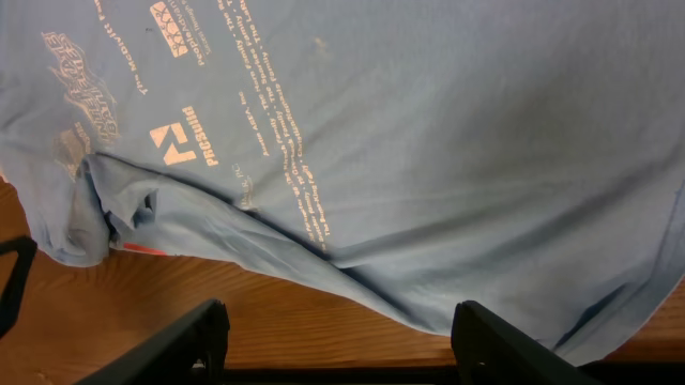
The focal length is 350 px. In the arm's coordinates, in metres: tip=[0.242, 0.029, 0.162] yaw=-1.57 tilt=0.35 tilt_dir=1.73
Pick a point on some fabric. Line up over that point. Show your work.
Fabric: pixel (412, 153)
Where the gripper would land: (426, 132)
Error right in the image ≈ -0.008 m
Error up in the image ≈ -0.017 m
Image right, in the arm's axes = (cos(yaw), sin(yaw)) = (cos(-1.57), sin(-1.57)) = (0.001, -1.000)
Image up, in the arm's axes = (-sin(yaw), cos(yaw)) = (1.000, 0.001)
Move = error right * image right + error up * image up = -0.008 * (0.001, -1.000) + (-0.017) * (1.000, 0.001) = (-0.017, 0.008) m
New position = tip + move = (0.242, 0.029) + (-0.017, 0.008) = (0.225, 0.037) m
Distance to move = sqrt((-0.017)^2 + 0.008^2) = 0.019 m
Lined up before the move (within 0.02 m)? 0.019 < 0.02, so yes
